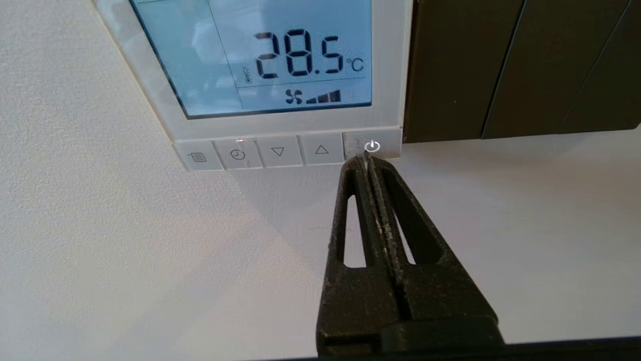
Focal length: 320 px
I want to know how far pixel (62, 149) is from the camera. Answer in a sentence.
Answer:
Pixel (62, 149) sits about 0.15m away.
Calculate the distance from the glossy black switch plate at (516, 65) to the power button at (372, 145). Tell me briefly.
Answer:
Straight line: 0.05m.
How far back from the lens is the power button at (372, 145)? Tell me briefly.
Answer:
Estimated at 0.11m.
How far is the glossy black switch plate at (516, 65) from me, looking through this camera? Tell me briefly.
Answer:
About 0.10m.
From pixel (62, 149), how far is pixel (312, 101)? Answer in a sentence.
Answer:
It comes to 0.12m.
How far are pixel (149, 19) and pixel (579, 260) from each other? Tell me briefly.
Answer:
Estimated: 0.25m.
